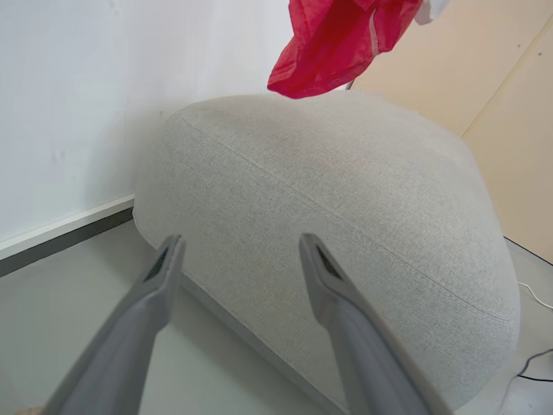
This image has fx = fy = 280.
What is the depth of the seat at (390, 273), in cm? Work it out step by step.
Real span ≈ 50.3 cm
Endpoints: (195, 103), (499, 367)
Apparent span = √((499 − 195)² + (367 − 103)²) = 403 px
Distance = focal length × real span / apparent span = 280 × 50.3 / 403 = 34.9 cm
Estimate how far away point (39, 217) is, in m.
0.47
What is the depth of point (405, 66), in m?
1.22
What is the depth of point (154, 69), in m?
0.49
